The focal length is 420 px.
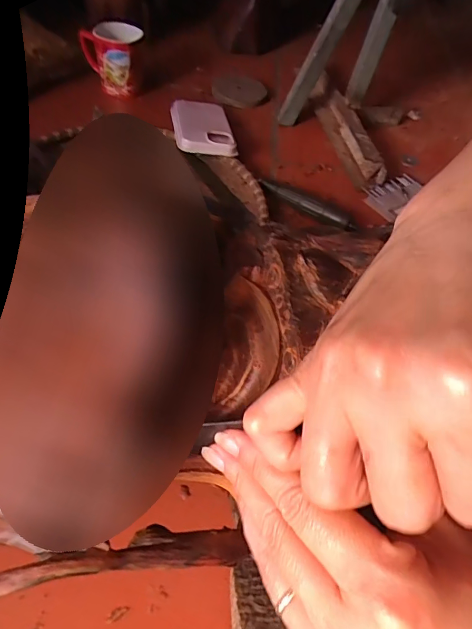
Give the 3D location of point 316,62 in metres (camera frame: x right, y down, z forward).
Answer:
(0.125, -0.389, 0.648)

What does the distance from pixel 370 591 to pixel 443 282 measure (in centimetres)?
9.6

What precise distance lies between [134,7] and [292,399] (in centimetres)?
98.3

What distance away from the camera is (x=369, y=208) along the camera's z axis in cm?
60.9

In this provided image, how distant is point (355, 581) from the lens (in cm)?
12.9

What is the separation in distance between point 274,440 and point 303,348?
0.203ft

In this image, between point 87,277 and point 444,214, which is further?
point 87,277

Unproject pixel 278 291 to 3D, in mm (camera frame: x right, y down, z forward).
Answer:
(23, -12, 225)

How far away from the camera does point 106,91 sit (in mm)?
735

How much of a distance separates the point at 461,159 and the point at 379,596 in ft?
0.555

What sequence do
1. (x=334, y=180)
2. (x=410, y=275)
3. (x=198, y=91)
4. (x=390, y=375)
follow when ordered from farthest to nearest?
(x=198, y=91)
(x=334, y=180)
(x=410, y=275)
(x=390, y=375)

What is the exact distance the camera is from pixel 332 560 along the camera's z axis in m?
0.136

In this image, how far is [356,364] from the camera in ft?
0.401

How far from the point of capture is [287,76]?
2.717 ft

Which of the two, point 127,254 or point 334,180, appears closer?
point 127,254

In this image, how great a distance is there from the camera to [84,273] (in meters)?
0.210

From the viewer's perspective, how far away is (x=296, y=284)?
221 millimetres

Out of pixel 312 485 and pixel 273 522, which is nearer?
pixel 312 485

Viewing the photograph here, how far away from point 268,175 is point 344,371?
1.859ft

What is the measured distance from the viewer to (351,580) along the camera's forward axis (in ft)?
0.427

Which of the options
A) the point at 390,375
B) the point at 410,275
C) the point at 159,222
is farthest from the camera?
the point at 159,222

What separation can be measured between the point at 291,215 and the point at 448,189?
0.426 meters

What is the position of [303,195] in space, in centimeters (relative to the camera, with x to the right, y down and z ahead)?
(9.4, -16.5, 58.1)
